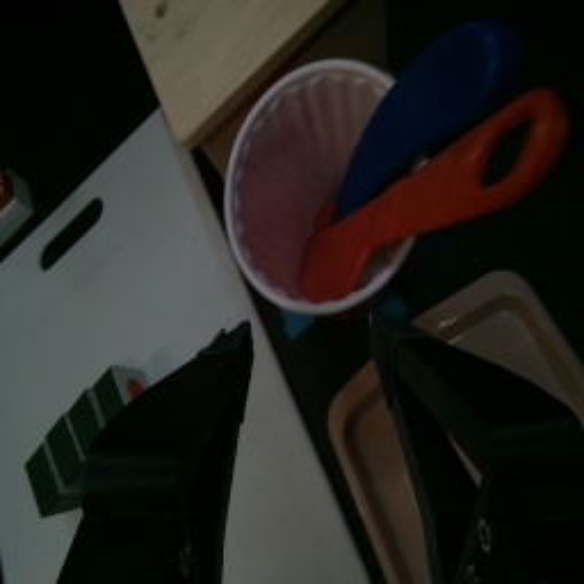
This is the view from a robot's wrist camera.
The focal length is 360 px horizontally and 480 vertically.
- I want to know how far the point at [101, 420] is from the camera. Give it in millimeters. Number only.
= 246
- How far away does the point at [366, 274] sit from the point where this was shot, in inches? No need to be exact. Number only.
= 6
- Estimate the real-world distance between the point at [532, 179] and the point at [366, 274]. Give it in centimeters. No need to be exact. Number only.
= 8
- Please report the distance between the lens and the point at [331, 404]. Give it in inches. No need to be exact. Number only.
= 10
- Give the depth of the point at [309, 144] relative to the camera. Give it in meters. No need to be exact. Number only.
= 0.21
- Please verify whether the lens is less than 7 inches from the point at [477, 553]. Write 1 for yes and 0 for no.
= 1
